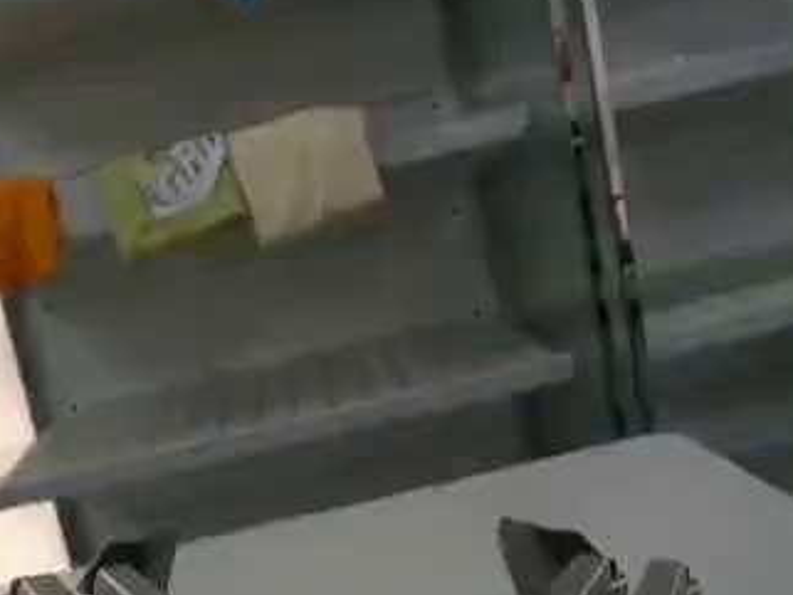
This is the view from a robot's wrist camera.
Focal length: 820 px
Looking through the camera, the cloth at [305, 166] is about 114.8 centimeters away.
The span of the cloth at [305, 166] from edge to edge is 18.3 centimeters.
